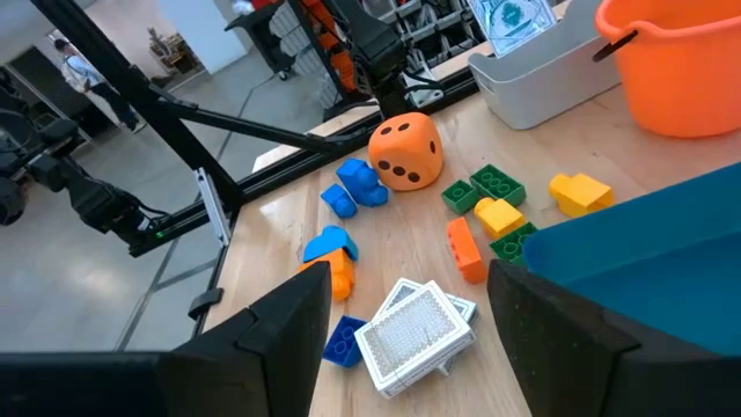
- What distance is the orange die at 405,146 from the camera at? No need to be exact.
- 48 cm.
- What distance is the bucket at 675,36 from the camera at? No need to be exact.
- 29 cm.
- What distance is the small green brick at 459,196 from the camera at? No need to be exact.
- 44 cm.
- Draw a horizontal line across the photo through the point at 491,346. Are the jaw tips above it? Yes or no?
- Yes.
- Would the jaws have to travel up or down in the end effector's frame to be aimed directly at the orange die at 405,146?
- Down.
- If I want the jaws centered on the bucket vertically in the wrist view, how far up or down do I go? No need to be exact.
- Up: 8 cm.
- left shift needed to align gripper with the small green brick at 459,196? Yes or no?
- No.
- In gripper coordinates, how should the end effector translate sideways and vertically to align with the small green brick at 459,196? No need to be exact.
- Right: 9 cm, then down: 8 cm.
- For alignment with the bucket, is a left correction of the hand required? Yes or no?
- No.
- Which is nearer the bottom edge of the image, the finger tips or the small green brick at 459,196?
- The finger tips.
